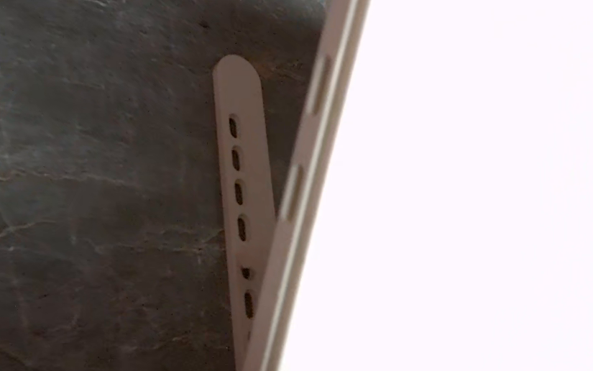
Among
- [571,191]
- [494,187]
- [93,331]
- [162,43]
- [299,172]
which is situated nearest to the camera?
[299,172]

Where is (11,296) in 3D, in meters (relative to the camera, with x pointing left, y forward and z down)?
(0.079, 0.143, 0.029)

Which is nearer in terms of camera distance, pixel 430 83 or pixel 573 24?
pixel 430 83

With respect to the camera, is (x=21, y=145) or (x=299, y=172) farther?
(x=21, y=145)

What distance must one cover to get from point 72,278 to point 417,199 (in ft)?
0.39

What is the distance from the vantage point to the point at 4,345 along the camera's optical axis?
5.44 inches

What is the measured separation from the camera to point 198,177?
19.2cm

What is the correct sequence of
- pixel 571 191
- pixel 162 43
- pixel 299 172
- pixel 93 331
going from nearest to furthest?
1. pixel 299 172
2. pixel 571 191
3. pixel 93 331
4. pixel 162 43

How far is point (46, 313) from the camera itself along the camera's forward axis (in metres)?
0.15

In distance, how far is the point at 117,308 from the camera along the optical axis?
0.16 metres

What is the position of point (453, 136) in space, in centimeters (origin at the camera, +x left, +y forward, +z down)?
(-2.7, 8.0, -0.8)

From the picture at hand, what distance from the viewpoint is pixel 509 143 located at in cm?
9.2

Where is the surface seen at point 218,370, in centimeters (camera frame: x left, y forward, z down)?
(2.6, 17.2, 6.0)

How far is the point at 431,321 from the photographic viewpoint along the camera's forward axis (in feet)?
0.30

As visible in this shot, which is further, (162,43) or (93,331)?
(162,43)

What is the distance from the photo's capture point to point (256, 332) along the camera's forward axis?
72mm

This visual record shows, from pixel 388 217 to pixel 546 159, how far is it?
5.0cm

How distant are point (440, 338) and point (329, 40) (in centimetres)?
5.9

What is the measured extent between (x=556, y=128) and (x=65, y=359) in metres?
0.14

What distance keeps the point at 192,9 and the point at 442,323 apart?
0.18m

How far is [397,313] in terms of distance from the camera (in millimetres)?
83

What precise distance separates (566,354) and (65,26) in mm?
195

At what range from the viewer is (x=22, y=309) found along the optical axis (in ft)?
0.47
